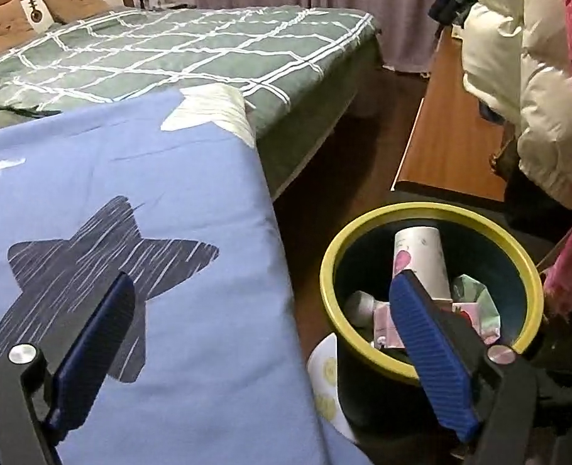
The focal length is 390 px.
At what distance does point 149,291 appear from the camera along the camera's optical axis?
0.966ft

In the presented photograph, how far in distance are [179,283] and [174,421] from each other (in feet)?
0.389

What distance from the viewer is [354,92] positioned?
1.796 metres

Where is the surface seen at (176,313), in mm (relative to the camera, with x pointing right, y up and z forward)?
(-81, -62, 280)

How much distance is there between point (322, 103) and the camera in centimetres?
142.5

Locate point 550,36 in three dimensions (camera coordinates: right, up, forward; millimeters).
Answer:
(238, 159, 248)

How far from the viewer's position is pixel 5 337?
0.823 feet

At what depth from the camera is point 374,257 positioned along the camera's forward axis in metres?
0.448

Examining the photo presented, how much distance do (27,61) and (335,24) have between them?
1.711m

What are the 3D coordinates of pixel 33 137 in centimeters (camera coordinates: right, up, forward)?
(-39.4, 13.6, 49.8)

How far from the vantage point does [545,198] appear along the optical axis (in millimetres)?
412

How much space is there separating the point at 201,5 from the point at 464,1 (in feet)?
7.799

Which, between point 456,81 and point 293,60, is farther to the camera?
point 293,60

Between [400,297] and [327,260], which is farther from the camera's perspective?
[327,260]

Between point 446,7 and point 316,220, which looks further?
point 446,7

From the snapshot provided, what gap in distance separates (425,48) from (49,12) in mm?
2782

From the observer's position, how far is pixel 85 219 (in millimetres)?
362

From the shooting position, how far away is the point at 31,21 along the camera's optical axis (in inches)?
75.73

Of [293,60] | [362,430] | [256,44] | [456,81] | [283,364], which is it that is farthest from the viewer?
[256,44]

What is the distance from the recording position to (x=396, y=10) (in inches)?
95.66

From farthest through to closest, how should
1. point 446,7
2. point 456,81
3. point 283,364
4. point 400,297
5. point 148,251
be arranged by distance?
point 446,7 → point 456,81 → point 148,251 → point 283,364 → point 400,297

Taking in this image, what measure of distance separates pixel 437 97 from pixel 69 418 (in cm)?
112.1

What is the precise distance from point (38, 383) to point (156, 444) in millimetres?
169
